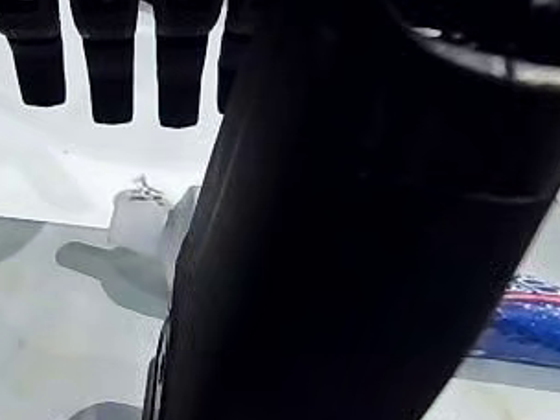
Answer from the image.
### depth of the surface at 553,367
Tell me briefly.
Somewhere near 23.0 cm.

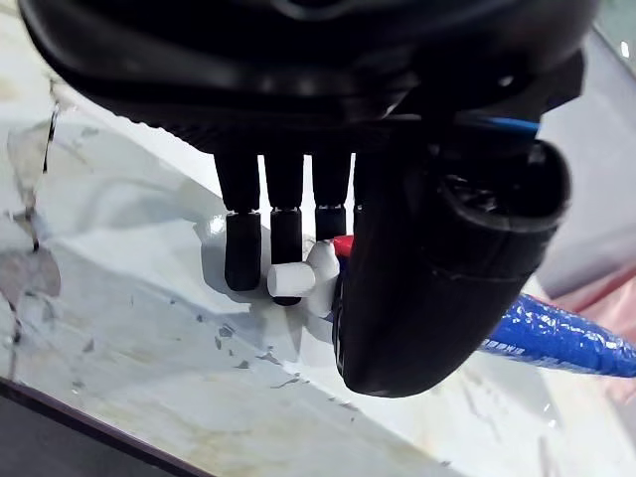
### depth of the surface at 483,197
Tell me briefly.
Somewhere near 4.8 cm.

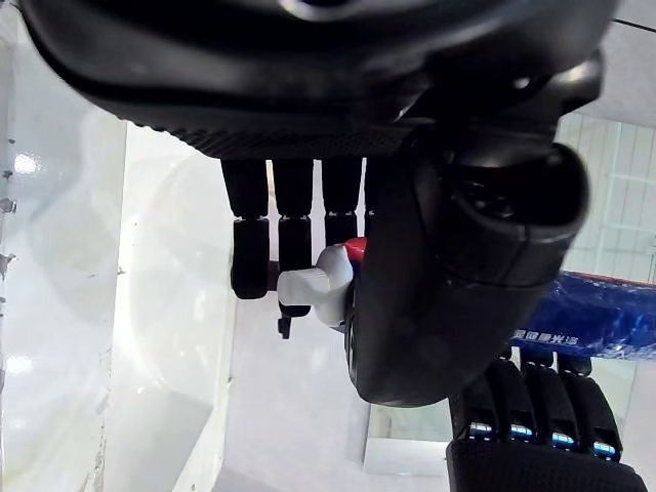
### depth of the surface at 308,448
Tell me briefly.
Somewhere near 66.7 cm.

